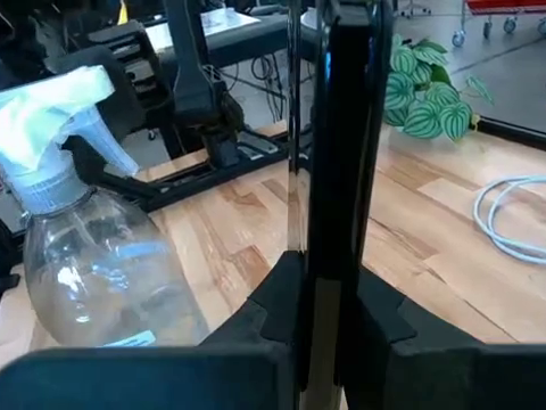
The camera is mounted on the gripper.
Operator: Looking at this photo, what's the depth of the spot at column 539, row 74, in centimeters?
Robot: 297.6 centimeters
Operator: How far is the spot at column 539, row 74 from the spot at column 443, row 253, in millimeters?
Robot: 3519 millimeters
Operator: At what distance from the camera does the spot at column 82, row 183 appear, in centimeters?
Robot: 22.1 centimeters
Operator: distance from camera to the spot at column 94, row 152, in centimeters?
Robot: 22.0 centimeters
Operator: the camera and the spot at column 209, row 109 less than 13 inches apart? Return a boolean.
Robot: False
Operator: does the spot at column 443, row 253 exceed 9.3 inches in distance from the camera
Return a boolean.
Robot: True
